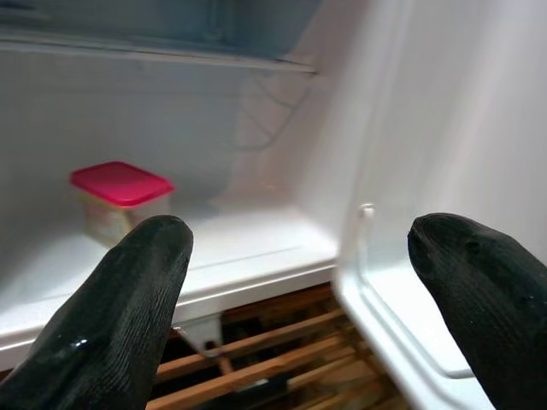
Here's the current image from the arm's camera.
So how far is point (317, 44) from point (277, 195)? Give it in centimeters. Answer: 20.4 centimeters.
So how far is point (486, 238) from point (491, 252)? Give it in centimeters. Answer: 0.5 centimeters.
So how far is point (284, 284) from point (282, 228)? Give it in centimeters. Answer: 8.8 centimeters.
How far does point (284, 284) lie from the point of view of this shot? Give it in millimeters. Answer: 367 millimeters.
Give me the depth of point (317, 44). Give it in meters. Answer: 0.397 meters.
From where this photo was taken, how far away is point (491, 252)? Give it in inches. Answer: 2.8 inches.
